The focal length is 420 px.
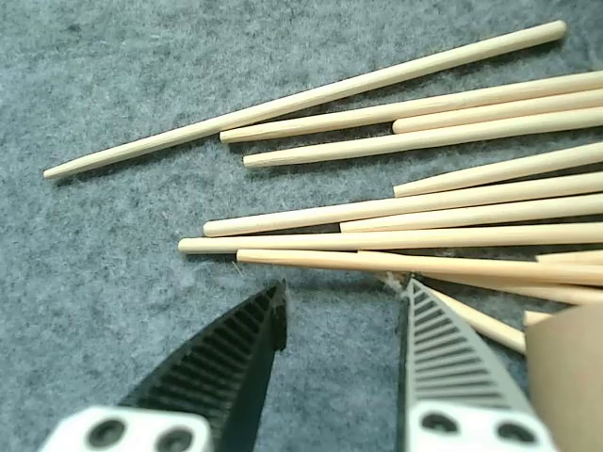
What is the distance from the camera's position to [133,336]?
0.154m

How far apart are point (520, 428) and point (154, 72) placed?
0.166m

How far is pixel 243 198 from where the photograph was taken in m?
0.152

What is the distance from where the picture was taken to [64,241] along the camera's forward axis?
0.167 metres

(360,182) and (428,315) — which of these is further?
(360,182)

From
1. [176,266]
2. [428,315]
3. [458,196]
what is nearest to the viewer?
[428,315]

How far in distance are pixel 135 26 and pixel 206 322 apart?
0.123 meters

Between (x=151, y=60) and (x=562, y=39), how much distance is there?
0.147 metres

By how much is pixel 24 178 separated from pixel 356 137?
0.449ft

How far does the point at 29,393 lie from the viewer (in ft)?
0.527

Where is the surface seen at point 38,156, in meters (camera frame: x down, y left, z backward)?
(-0.028, 0.108, -0.176)

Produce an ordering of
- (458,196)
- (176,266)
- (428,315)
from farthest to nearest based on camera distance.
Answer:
1. (176,266)
2. (458,196)
3. (428,315)

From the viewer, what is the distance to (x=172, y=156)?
162 millimetres

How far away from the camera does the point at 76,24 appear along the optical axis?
0.596ft

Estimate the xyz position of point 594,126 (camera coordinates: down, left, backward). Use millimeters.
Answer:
(-30, -89, -129)

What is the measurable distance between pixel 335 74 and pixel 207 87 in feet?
0.161

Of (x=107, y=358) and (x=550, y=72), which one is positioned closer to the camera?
(x=550, y=72)

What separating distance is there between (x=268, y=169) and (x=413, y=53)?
64mm

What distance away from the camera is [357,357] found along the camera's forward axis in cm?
13.6

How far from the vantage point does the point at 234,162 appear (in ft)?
0.510

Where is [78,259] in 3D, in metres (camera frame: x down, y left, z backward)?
(0.013, 0.085, -0.165)

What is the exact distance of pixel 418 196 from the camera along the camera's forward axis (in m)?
0.135
